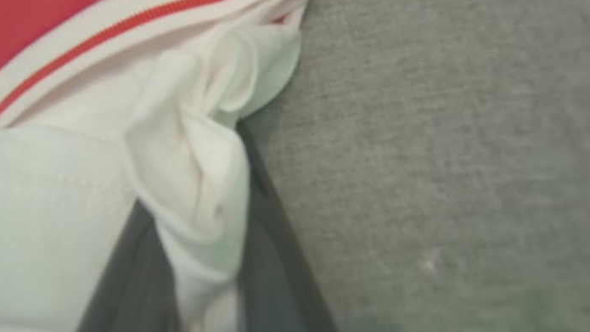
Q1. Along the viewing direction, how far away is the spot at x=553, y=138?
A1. Approximately 8.7 cm.

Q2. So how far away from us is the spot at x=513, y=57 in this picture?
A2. The spot at x=513, y=57 sits about 9.4 cm away.

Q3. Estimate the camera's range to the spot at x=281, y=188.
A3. The spot at x=281, y=188 sits about 8.7 cm away.

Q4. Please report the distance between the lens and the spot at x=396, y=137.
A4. Looks like 8.9 cm.

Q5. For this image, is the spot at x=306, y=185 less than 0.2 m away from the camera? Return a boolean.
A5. True

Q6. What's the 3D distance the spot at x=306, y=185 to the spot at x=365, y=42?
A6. About 3.7 cm apart.

